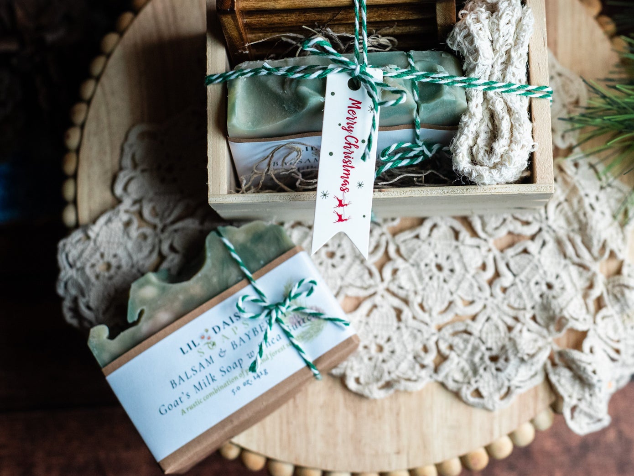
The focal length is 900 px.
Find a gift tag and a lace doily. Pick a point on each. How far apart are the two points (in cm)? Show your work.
Gift tag: at (345, 163), depth ≈ 32.3 cm
Lace doily: at (417, 275), depth ≈ 38.0 cm
Difference across the image ≈ 5.3 cm
Depth difference = 38.0 − 32.3 = 5.7 cm
Total distance = √(difference across the image² + depth difference²) = √(5.3² + 5.7²) = 7.8 cm
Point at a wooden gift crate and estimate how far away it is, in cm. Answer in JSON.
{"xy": [412, 33], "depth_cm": 34.2}
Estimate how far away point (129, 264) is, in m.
0.37
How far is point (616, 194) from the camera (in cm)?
39.0
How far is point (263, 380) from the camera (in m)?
0.35
